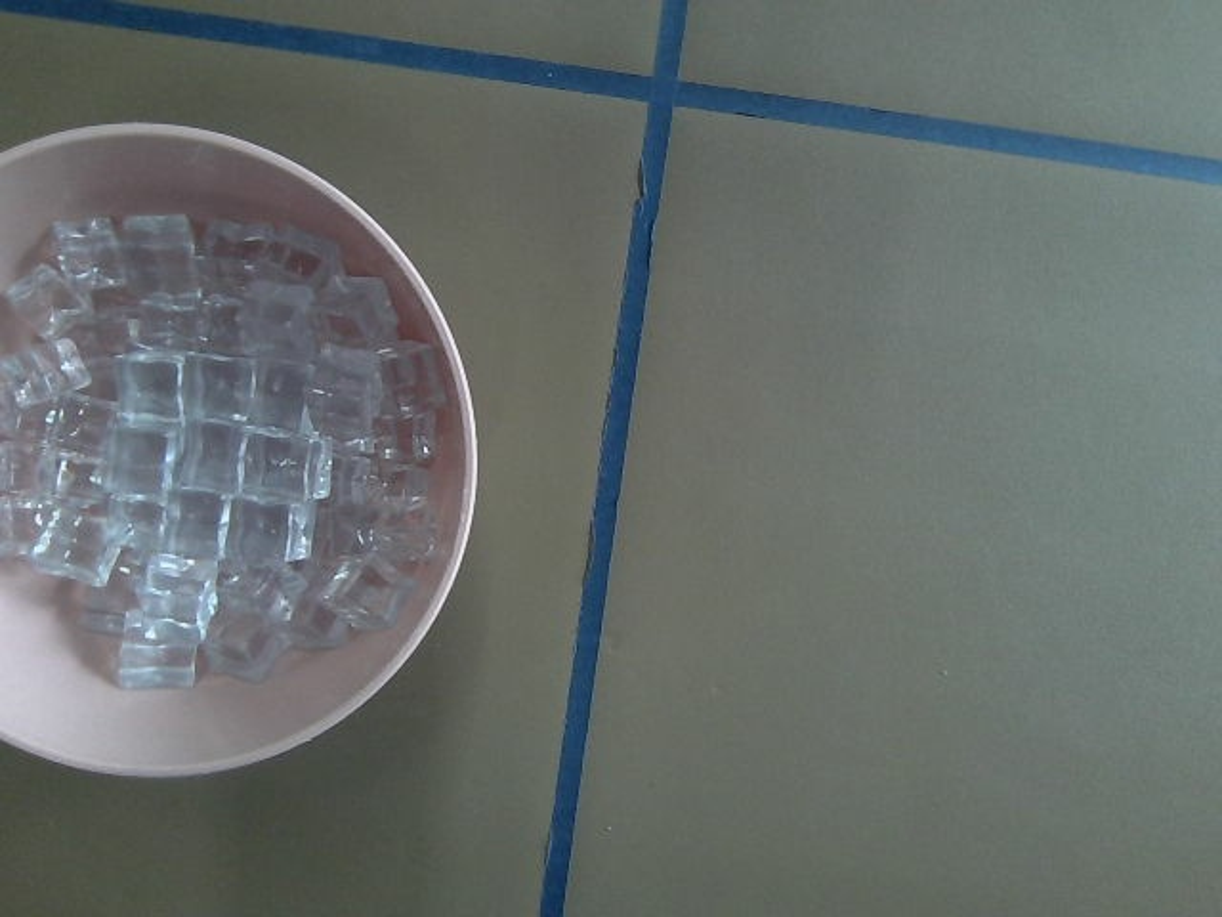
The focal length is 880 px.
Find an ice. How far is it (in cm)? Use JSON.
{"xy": [44, 300], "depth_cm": 31.2}
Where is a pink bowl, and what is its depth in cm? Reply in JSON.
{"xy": [65, 711], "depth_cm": 29.9}
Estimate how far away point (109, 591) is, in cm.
32.4
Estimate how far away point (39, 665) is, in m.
0.31
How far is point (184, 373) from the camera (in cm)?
31.4
